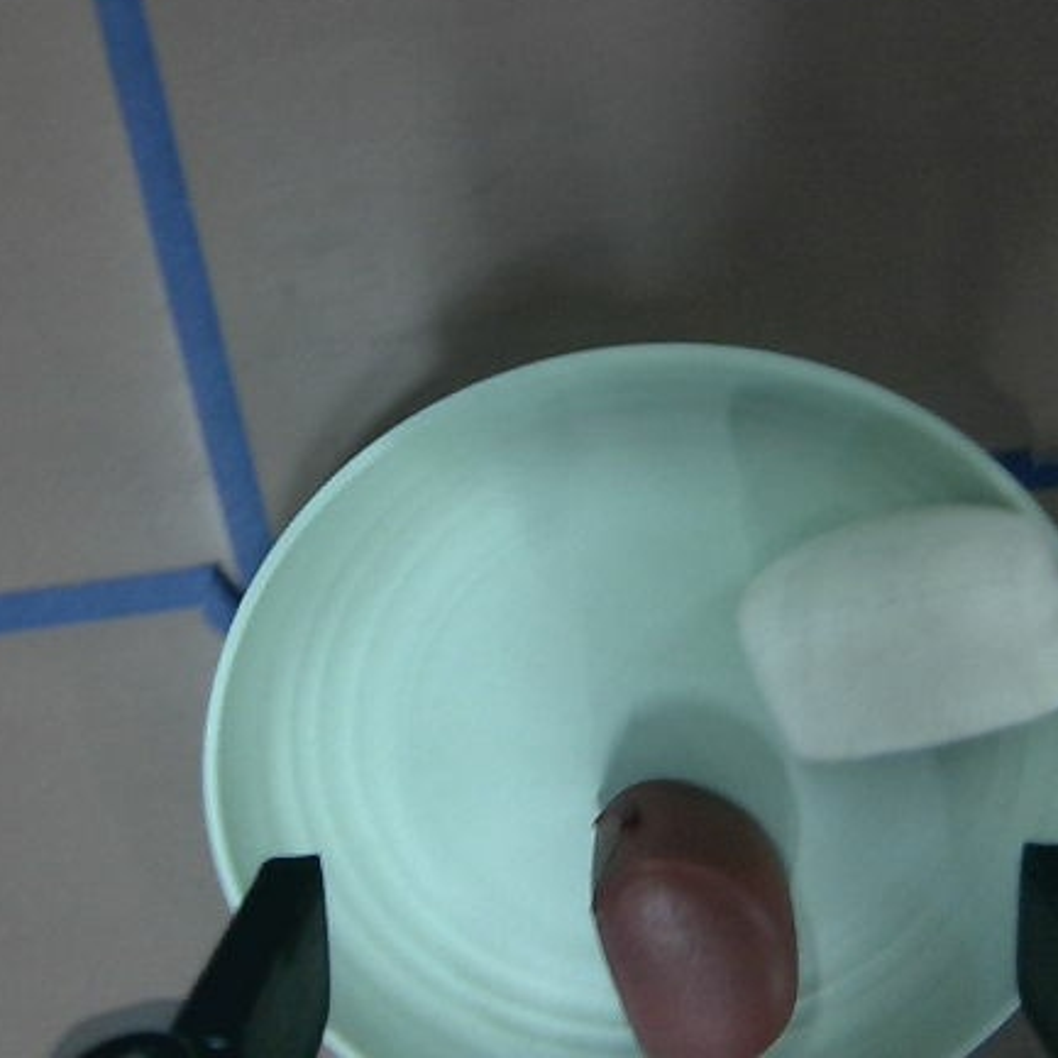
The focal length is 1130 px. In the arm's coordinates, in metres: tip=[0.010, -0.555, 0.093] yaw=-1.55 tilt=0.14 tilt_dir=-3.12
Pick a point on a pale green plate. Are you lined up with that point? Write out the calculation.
Pale green plate: pixel (485, 636)
Going straight down, the gripper lands at: (632, 617)
Error right in the picture: about -0.034 m
Error up in the picture: about -0.004 m
Picture right, in the arm's axes = (cos(yaw), sin(yaw)) = (cos(-1.55), sin(-1.55)) = (0.021, -1.000)
Picture up, in the arm's axes = (-sin(yaw), cos(yaw)) = (1.000, 0.021)
Move = error right * picture right + error up * picture up = -0.034 * (0.021, -1.000) + (-0.004) * (1.000, 0.021) = (-0.005, 0.034) m
New position = tip + move = (0.010, -0.555) + (-0.005, 0.034) = (0.005, -0.521) m
Distance to move = sqrt((-0.005)^2 + 0.034^2) = 0.034 m
Lined up (within 0.02 m)? 0.034 >= 0.02, so no
